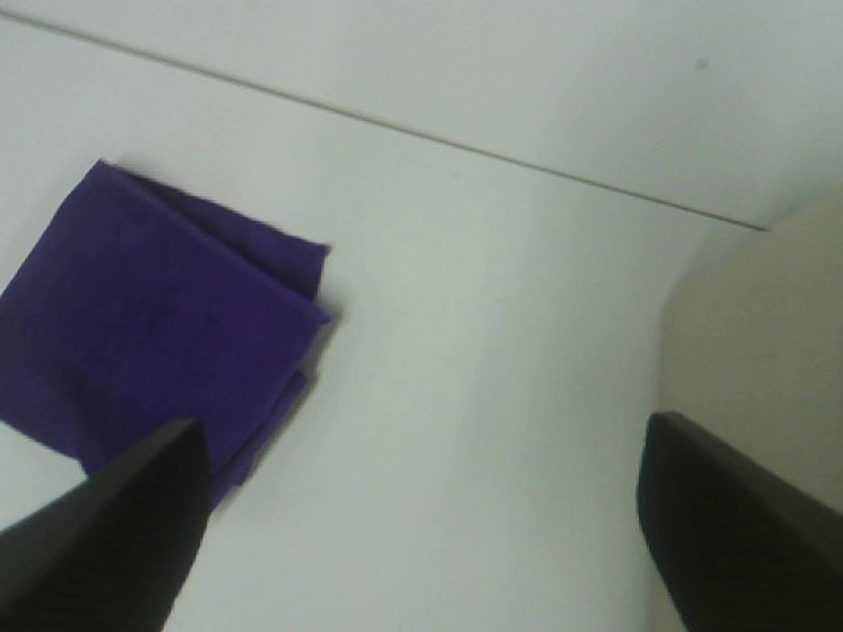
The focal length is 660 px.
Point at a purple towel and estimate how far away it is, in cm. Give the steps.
Pixel: (146, 331)
Edges: (9, 284), (302, 396)
Size in the image = sqrt((302 - 9)^2 + (396 - 284)^2) = 314 px
Actual size ≈ 16.9 cm
Depth = focal length * actual size / size in the image = 660 * 16.9 / 314 = 35.5 cm
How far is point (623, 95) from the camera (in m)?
0.423
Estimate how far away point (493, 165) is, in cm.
40.8
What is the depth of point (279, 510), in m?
0.363
